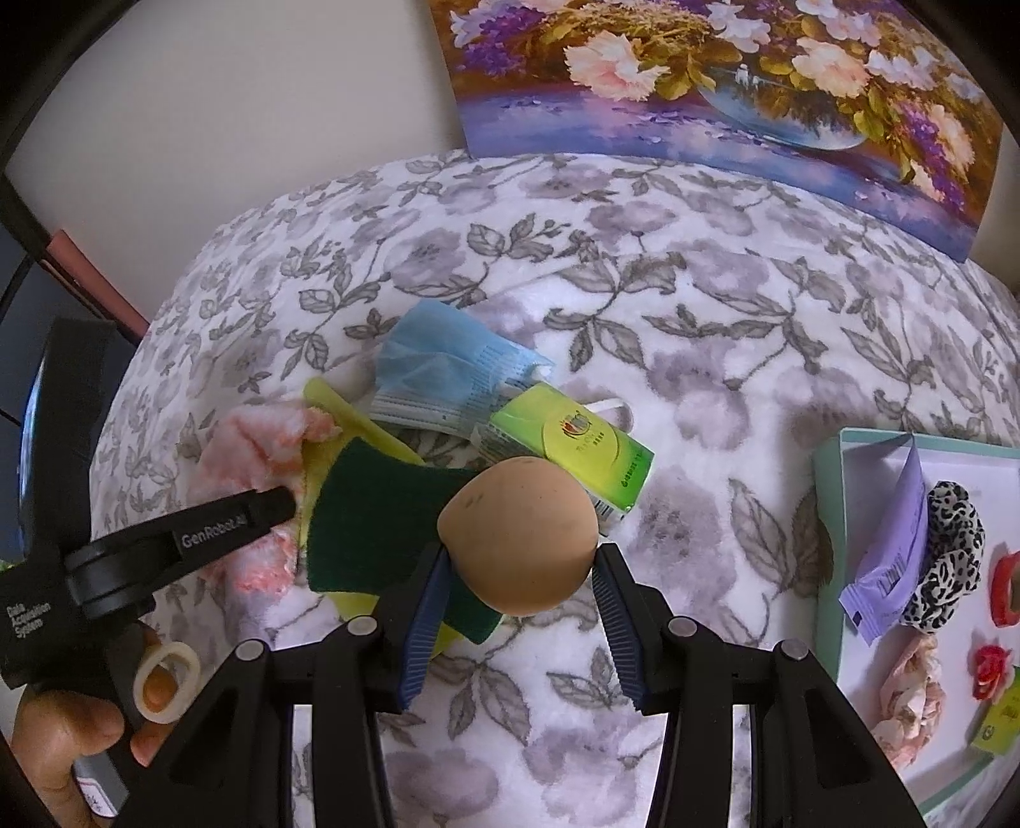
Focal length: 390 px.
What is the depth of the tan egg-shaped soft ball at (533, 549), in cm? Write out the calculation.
Real size ~ 4.6 cm
Endpoints: (480, 473), (567, 597)
Size in the image = sqrt((567 - 480)**2 + (597 - 473)**2) = 151 px
Depth = focal length * real size / size in the image = 390 * 4.6 / 151 = 11.9 cm
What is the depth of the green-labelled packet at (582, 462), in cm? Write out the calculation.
Real size ~ 6.2 cm
Endpoints: (500, 410), (637, 497)
Size in the image = sqrt((637 - 500)**2 + (497 - 410)**2) = 162 px
Depth = focal length * real size / size in the image = 390 * 6.2 / 162 = 14.9 cm
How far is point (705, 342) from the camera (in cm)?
19.6
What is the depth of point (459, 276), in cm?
25.0
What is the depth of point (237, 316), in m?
0.30
